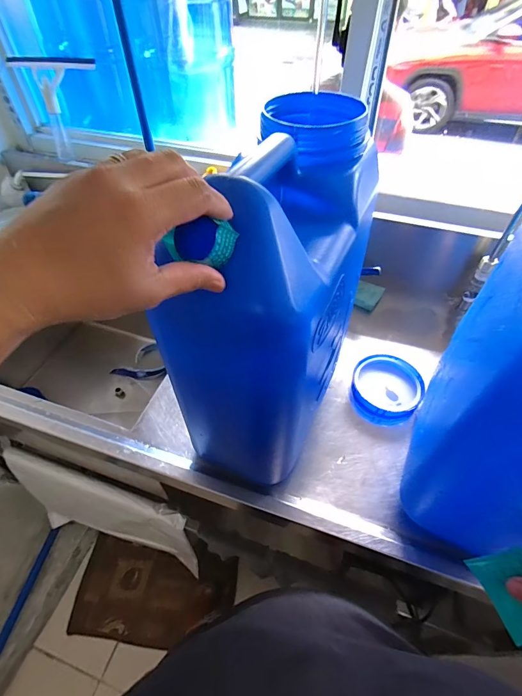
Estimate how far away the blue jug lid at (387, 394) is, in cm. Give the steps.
Edge pixels: (349, 390), (424, 390)
Physical span ≈ 13.7 cm
Span in pixels = 424 − 349 = 75 px
Focal length ≈ 360 px
Depth = focal length × physical span / span in pixels = 360 × 13.7 / 75 = 65.8 cm
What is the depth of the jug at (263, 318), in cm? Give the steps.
Edge pixels: (308, 91), (213, 467)
Physical span ≈ 49.3 cm
Span in pixels = √((308 − 213)² + (467 − 91)²) = 388 px
Depth = focal length × physical span / span in pixels = 360 × 49.3 / 388 = 45.7 cm
